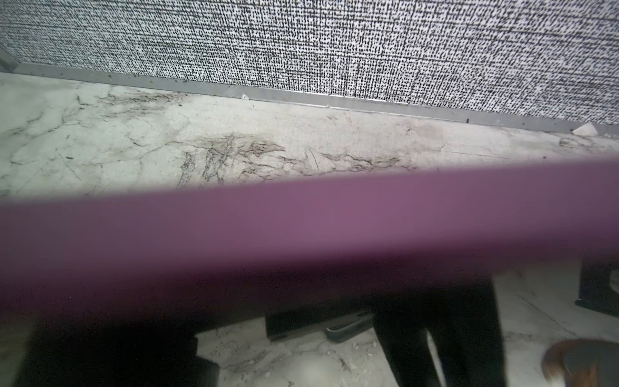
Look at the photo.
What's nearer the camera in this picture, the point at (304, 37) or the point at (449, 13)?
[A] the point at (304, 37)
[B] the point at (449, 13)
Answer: B
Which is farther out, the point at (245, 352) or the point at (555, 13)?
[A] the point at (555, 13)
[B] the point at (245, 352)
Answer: A
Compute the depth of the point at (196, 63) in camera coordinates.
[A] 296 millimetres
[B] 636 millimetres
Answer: A
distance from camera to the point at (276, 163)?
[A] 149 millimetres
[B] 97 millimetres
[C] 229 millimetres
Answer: C
